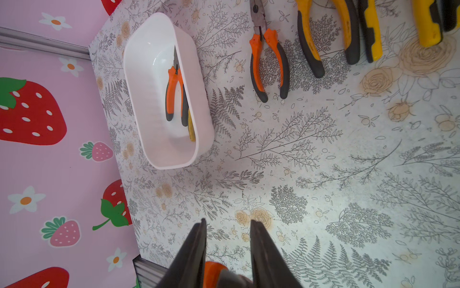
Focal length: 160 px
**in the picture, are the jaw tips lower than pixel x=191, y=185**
Yes

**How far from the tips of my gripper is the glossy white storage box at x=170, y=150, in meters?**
About 0.304 m

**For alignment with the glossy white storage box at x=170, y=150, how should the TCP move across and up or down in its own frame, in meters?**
Left: 0.132 m / down: 0.094 m

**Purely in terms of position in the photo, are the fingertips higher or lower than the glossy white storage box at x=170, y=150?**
Lower

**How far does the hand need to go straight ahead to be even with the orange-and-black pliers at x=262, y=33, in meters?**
About 0.213 m

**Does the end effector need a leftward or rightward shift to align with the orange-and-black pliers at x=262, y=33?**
Right

